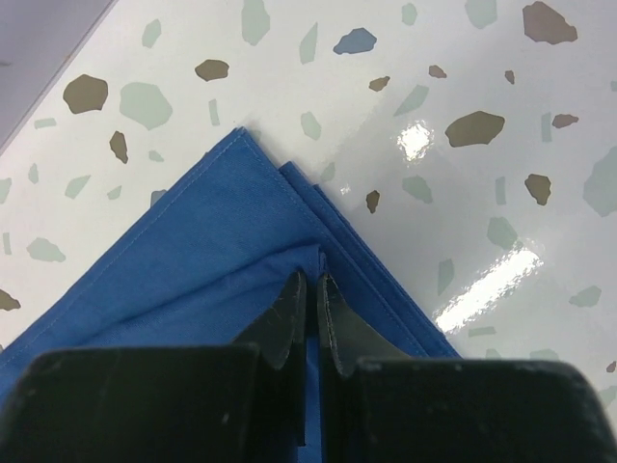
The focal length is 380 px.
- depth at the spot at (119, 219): 16.8 cm
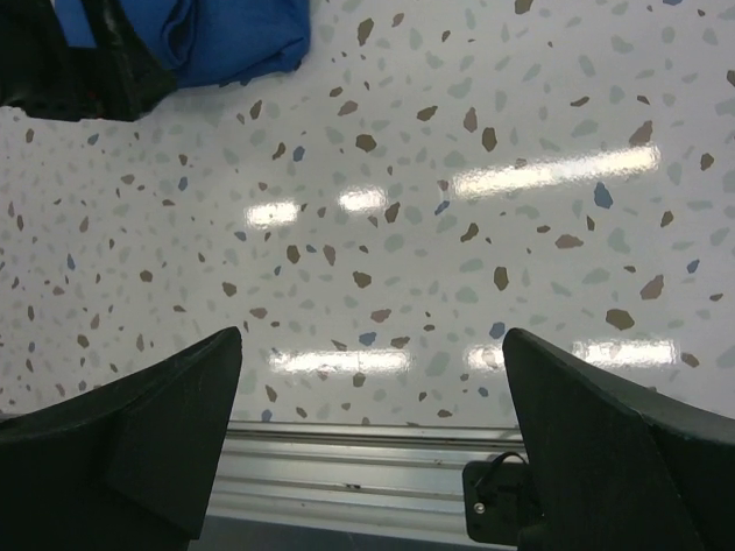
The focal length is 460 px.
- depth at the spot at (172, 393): 9.8 cm
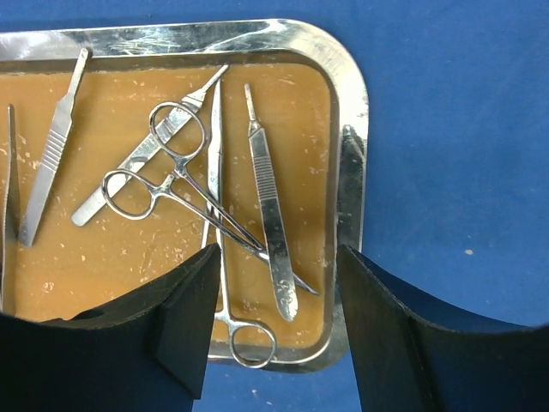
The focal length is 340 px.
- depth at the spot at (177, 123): 16.5 cm
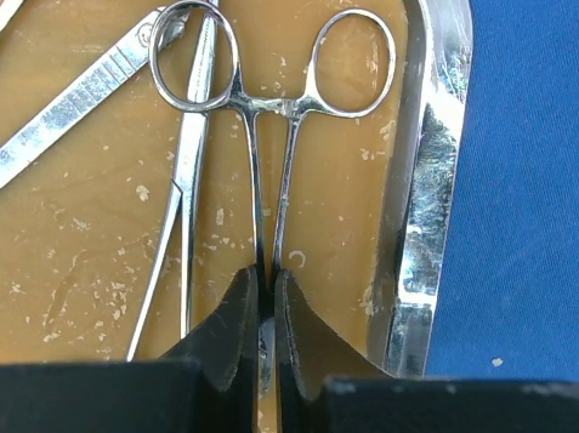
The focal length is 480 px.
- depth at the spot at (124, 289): 15.2 cm
